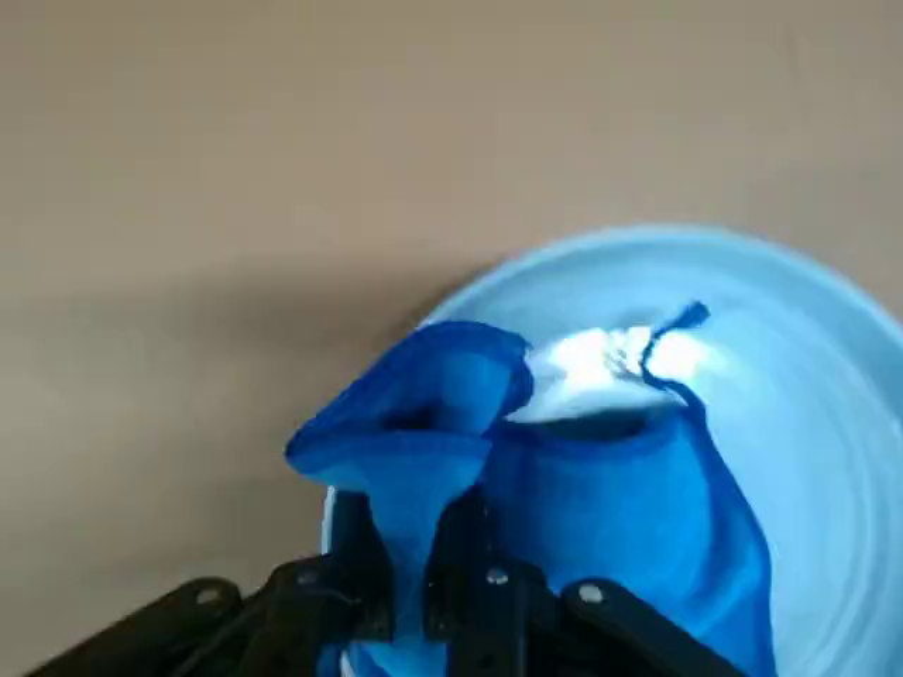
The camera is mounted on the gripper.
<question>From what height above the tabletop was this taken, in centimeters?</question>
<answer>18.1</answer>
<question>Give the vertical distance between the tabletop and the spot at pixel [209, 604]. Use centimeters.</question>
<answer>9.1</answer>
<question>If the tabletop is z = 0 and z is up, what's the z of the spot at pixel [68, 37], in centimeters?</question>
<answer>0.0</answer>
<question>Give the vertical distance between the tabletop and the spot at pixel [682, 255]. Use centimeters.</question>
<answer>1.9</answer>
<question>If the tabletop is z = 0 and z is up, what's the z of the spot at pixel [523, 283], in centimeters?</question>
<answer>1.9</answer>
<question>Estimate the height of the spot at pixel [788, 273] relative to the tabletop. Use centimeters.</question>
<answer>2.2</answer>
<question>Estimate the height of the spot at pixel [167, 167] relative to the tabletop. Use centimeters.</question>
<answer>0.0</answer>
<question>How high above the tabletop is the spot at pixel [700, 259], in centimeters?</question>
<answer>1.9</answer>
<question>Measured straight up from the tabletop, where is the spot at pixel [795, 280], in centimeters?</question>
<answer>2.1</answer>
